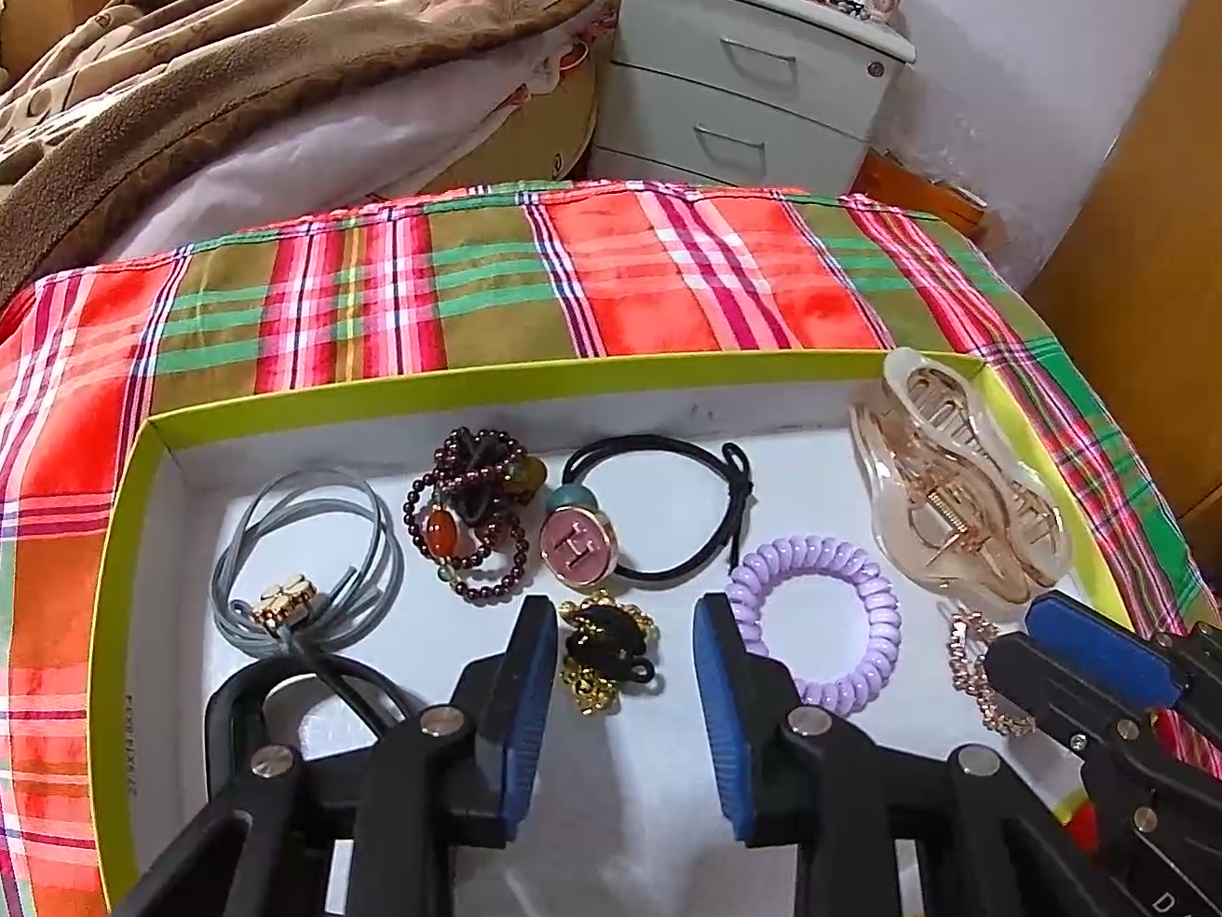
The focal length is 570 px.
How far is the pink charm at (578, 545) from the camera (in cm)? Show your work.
Real span ≈ 1.9 cm
Endpoints: (578, 508), (578, 588)
Span in the image = 588 - 508 = 80 px
Depth = focal length · real span / span in the image = 570 · 1.9 / 80 = 13.5 cm
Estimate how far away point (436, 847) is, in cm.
5.5
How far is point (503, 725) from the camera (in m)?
0.078
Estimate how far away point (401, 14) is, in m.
0.390
